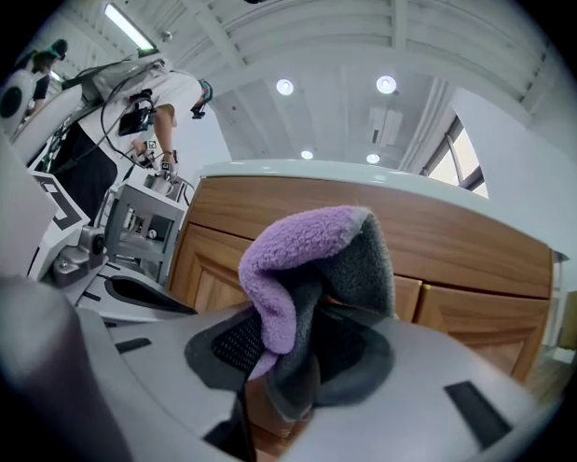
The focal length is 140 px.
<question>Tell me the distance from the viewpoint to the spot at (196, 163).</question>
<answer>Around 2.91 m</answer>
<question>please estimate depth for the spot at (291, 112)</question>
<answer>Around 3.89 m</answer>
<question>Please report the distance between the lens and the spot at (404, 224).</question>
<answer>Around 0.09 m</answer>
